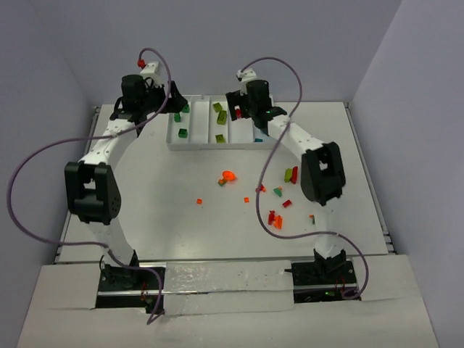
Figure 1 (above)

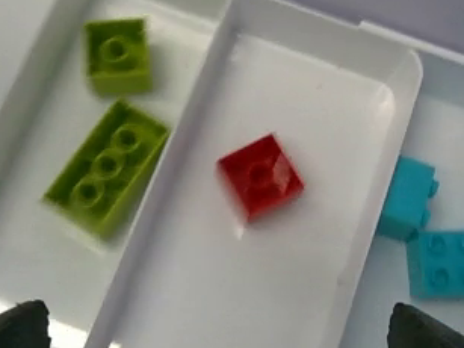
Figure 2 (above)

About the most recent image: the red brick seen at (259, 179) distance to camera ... 0.288 meters
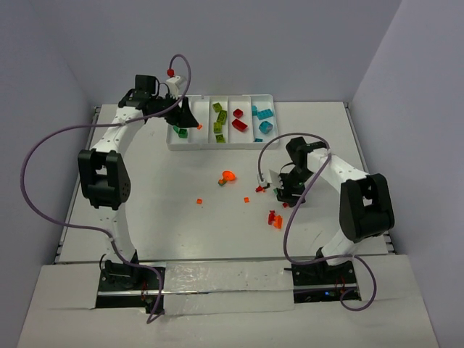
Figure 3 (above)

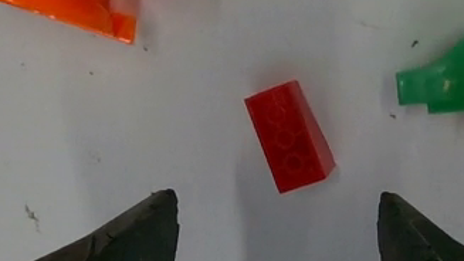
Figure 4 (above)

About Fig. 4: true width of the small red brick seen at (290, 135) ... 0.019 meters
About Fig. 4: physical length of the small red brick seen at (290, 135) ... 0.032 meters
